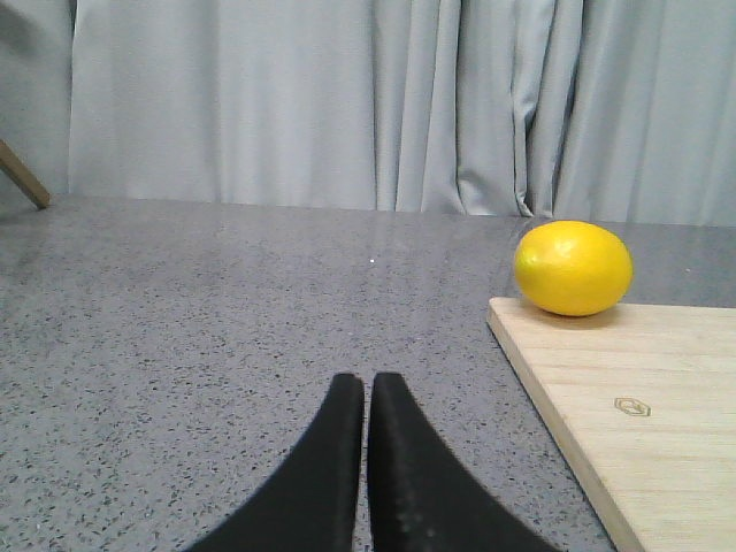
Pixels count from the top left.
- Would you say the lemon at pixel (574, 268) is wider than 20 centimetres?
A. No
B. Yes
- A
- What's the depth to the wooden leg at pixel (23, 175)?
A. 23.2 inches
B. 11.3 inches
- A
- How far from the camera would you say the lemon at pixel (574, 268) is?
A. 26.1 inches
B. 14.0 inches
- B
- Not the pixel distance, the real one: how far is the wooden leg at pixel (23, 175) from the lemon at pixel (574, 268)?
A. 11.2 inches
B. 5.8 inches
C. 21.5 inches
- C
